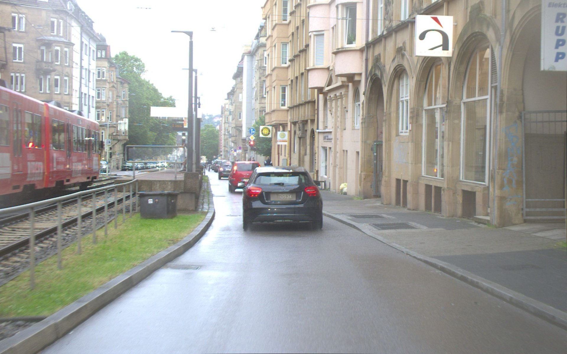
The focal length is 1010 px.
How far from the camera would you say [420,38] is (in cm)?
3027

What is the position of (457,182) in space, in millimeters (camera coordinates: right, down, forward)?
(4328, 219, 24911)

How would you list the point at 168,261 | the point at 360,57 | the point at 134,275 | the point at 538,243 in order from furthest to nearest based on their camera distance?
1. the point at 360,57
2. the point at 538,243
3. the point at 168,261
4. the point at 134,275

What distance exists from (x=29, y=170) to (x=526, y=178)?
15.8 metres

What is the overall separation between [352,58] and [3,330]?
108 feet

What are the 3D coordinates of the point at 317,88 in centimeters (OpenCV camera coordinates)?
(209, -491, 5920)

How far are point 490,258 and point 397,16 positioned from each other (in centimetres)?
1921

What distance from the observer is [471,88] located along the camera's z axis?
2473 centimetres

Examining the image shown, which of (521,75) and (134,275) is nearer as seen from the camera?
(134,275)

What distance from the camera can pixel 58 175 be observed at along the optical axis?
36.0 metres

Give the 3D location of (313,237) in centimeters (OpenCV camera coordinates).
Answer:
(67, 133, 2122)

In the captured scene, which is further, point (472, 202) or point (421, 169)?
point (421, 169)

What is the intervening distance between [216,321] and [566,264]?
6.14m

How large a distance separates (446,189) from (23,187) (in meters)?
12.5

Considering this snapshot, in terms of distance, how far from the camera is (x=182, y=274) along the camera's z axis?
1340 centimetres

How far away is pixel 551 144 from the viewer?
20570mm

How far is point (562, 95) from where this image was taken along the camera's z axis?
20.6 meters

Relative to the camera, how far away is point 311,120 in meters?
61.5

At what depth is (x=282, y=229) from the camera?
2153 cm

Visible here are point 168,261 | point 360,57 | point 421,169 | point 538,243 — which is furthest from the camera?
point 360,57

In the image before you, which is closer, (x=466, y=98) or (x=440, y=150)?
(x=466, y=98)

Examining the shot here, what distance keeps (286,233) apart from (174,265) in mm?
7049

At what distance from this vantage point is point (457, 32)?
24862 millimetres
